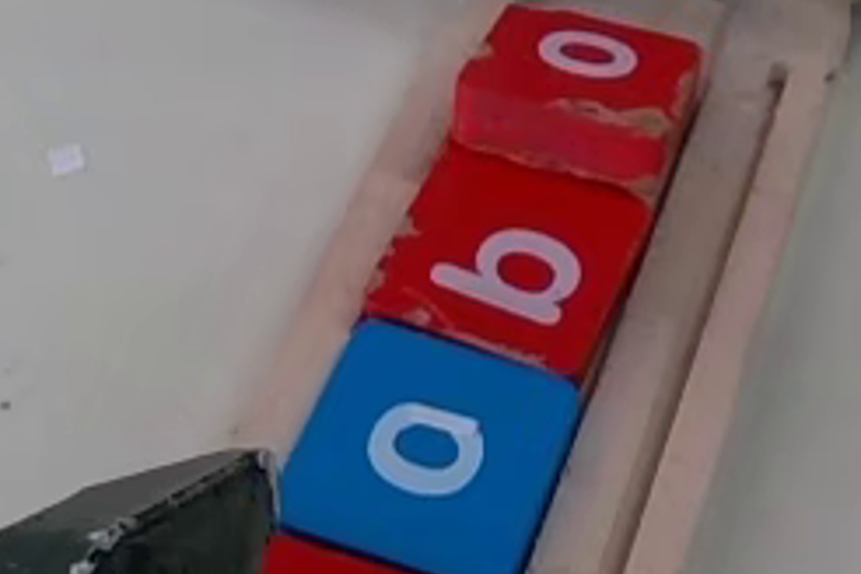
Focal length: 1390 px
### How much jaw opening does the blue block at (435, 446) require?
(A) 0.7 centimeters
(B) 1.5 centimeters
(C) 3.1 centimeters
C

